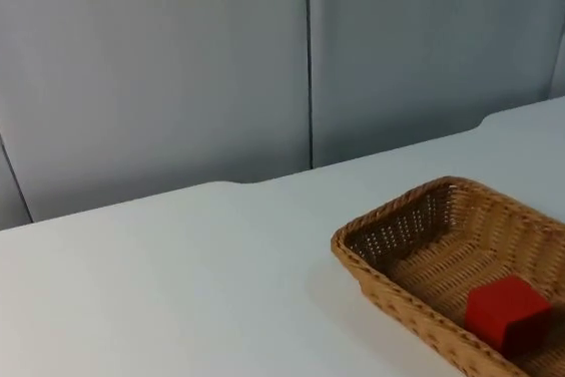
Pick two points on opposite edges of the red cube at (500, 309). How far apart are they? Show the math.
Physical size ≈ 7.4 cm
Edge pixels: (473, 290), (543, 339)
Size in pixels = sqrt((543 - 473)^2 + (339 - 290)^2) = 85 px
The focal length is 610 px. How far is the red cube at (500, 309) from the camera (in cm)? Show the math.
Distance from the camera = focal length * physical size / size in pixels = 610 * 7.4 / 85 = 53.1 cm
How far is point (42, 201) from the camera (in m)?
0.831
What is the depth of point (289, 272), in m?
0.681
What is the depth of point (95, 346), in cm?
61.2
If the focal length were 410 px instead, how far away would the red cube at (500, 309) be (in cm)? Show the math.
Distance from the camera = focal length * physical size / size in pixels = 410 * 7.4 / 85 = 35.7 cm
